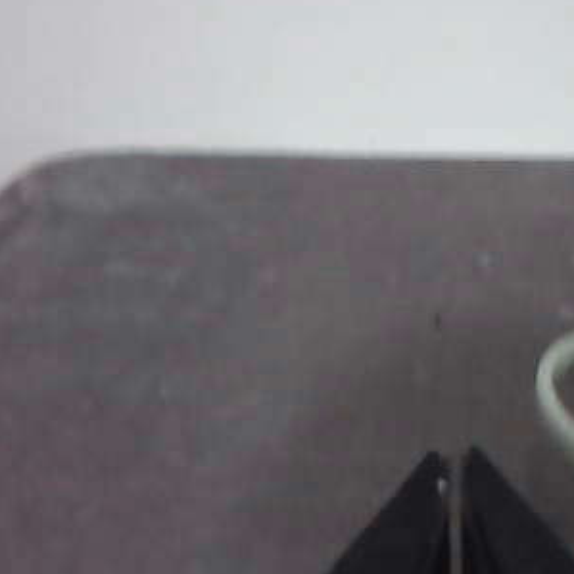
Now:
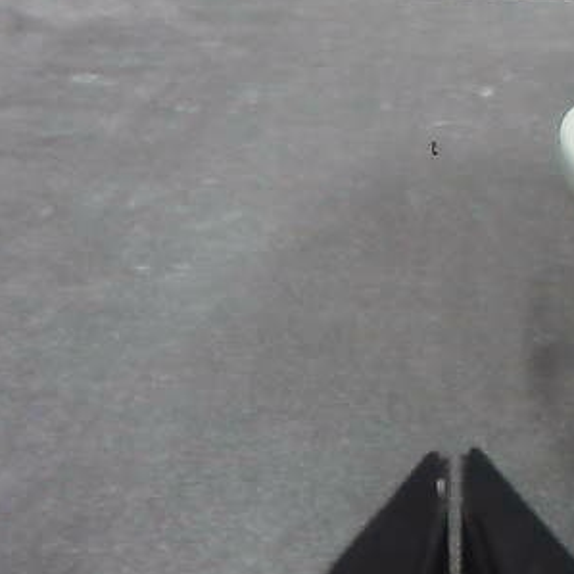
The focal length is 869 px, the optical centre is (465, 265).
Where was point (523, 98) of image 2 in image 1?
[518, 266]
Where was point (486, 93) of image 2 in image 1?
[485, 262]
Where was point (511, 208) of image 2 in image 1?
[510, 380]
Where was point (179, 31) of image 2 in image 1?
[202, 213]
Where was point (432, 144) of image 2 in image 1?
[436, 318]
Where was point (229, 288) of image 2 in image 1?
[254, 476]
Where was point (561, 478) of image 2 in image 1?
out of view
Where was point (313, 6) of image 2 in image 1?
[324, 180]
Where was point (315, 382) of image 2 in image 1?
hidden
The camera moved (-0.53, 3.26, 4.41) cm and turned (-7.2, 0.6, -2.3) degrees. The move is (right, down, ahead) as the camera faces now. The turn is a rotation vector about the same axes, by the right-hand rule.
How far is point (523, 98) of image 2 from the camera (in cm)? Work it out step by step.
In image 1: (518, 266)
Lens distortion: small
With the camera's turn undone = (518, 266) rotated by (7.2, -0.6, 2.3) degrees = (511, 158)
Disparity in y = 158 - 98 = 60 px
Pixels from centre = 158 - 265 = -107 px
Depth = (focal length × move down - pixels from centre × move ahead) / disparity = (869 × 3.26 - (-107) × 4.41) / 60 = (2832.94 - (-471.87)) / 60 = 3304.81 / 60 = 55.1 cm
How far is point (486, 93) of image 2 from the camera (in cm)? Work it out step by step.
In image 1: (485, 262)
Lens distortion: small
With the camera's turn undone = (485, 262) rotated by (7.2, -0.6, 2.3) degrees = (478, 153)
Disparity in y = 153 - 93 = 60 px
Pixels from centre = 153 - 265 = -112 px
Depth = (focal length × move down - pixels from centre × move ahead) / disparity = (869 × 3.26 - (-112) × 4.41) / 60 = (2832.94 - (-493.92)) / 60 = 3326.86 / 60 = 55.4 cm
